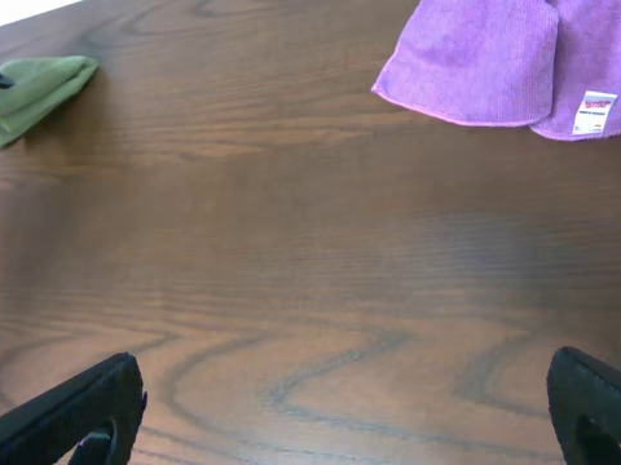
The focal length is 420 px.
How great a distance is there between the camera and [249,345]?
13.13 inches

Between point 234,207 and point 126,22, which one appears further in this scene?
point 126,22

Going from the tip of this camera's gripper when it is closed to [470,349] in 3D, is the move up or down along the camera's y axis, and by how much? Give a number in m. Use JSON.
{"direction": "down", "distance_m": 0.043}

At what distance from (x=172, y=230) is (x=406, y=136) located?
23.6 centimetres

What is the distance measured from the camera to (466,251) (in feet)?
0.985

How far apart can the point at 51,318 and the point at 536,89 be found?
0.473 m

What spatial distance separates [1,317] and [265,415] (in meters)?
0.320

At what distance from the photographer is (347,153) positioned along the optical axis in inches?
14.73

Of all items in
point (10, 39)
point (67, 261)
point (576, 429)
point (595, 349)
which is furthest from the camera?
point (10, 39)

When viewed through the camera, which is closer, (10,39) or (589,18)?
(589,18)

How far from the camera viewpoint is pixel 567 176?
295mm

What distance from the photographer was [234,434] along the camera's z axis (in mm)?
309

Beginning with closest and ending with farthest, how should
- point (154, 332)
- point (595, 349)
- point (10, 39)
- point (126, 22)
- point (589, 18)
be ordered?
point (595, 349), point (589, 18), point (154, 332), point (126, 22), point (10, 39)

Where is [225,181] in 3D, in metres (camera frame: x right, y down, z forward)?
(-0.081, -0.050, 0.412)

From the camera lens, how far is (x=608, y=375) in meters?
0.072

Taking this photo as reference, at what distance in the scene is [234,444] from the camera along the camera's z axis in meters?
0.306

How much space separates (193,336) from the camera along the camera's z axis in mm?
355

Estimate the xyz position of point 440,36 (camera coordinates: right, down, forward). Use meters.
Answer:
(0.113, -0.170, 0.355)

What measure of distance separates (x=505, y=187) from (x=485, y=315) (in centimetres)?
10.0

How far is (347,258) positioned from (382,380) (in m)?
0.095

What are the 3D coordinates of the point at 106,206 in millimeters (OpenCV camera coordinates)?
(-216, -28, 459)

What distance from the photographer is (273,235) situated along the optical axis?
0.367 m

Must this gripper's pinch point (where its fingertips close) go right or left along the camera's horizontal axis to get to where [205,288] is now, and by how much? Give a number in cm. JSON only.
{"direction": "left", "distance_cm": 9.6}

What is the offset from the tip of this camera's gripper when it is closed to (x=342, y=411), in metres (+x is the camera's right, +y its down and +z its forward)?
(0.016, 0.089, 0.193)

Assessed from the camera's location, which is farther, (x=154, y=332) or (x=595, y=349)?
(x=154, y=332)

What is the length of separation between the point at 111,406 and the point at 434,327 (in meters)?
0.238

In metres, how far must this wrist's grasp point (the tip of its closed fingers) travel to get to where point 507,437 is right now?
0.209
